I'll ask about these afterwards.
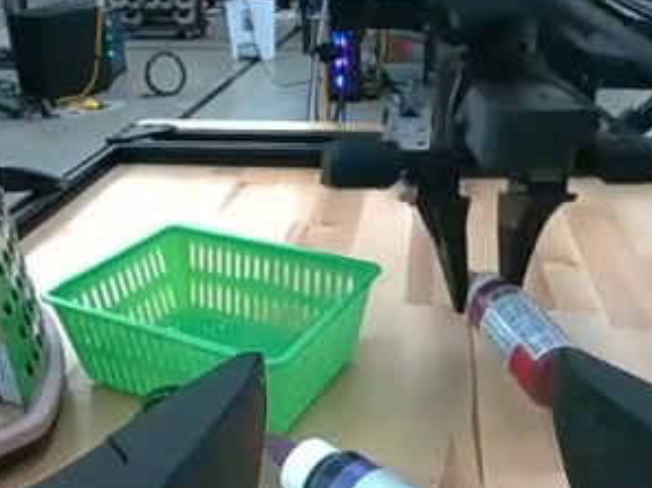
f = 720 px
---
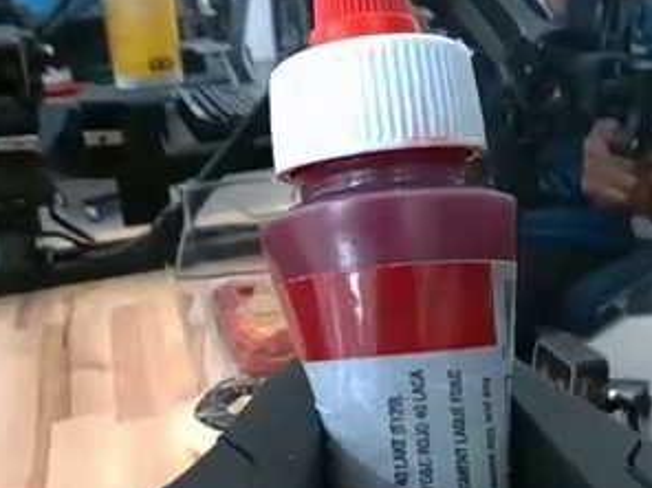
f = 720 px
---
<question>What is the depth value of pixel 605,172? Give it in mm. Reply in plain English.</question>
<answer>Relative to the camera, pixel 605,172 sits at a depth of 758 mm.</answer>
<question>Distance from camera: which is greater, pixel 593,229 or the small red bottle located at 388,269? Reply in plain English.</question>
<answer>Of pixel 593,229 and the small red bottle located at 388,269, the more remote from the camera is pixel 593,229.</answer>
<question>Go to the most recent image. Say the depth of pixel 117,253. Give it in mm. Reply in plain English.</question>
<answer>Pixel 117,253 sits 776 mm from the camera.</answer>
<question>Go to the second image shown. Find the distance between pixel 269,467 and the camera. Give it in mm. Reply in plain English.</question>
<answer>The range from the camera to pixel 269,467 is 68 mm.</answer>
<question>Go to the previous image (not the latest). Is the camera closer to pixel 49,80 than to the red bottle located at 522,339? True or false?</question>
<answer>false</answer>
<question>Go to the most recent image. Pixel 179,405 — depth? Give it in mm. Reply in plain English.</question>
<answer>Pixel 179,405 appears at a camera distance of 521 mm.</answer>
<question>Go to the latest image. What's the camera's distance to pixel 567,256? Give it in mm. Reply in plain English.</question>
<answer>The distance from the camera to pixel 567,256 comes out to 1422 mm.</answer>
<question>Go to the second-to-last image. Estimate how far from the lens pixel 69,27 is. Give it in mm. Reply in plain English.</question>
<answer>Relative to the camera, pixel 69,27 sits at a depth of 3982 mm.</answer>
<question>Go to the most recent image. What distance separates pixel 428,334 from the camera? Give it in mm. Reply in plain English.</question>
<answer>Pixel 428,334 is at a depth of 77 mm.</answer>
